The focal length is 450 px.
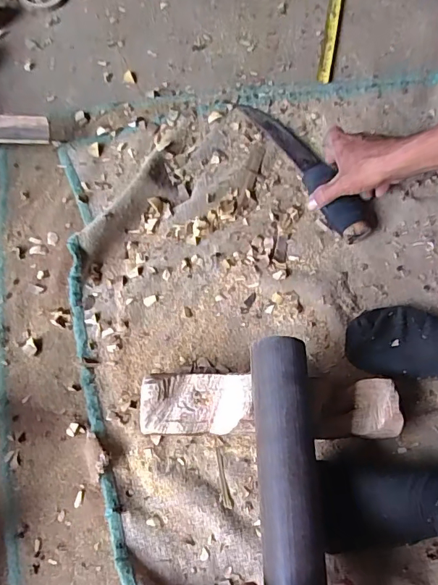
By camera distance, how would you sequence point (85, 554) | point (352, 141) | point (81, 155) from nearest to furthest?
1. point (85, 554)
2. point (352, 141)
3. point (81, 155)

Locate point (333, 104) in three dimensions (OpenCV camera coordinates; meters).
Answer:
(0.185, -0.275, 0.785)

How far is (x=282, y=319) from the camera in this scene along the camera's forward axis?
0.61m

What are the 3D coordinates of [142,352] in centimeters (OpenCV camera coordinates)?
(-9.7, 8.7, 59.0)

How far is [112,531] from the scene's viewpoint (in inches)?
18.77

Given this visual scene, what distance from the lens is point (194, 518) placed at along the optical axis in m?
0.48

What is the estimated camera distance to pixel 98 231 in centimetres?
64.3

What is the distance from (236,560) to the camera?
45.8 cm

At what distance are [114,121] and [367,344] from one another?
505mm

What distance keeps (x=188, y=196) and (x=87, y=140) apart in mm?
180

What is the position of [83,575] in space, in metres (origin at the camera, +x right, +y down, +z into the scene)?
(-0.152, 0.321, 0.460)

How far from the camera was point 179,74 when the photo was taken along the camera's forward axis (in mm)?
820

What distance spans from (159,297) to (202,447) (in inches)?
8.35

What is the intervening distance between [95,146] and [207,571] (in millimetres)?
611

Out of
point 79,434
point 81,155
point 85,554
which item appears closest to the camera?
point 85,554

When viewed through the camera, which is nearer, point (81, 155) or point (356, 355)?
point (356, 355)

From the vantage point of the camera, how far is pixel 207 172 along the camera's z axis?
2.367 ft

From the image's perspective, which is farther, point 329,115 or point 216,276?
point 329,115

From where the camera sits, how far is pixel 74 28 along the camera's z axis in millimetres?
878

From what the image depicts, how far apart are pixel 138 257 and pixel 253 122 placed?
0.28 m

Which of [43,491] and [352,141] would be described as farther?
[352,141]

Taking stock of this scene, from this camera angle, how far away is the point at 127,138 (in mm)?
755

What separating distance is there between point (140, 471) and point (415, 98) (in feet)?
2.31
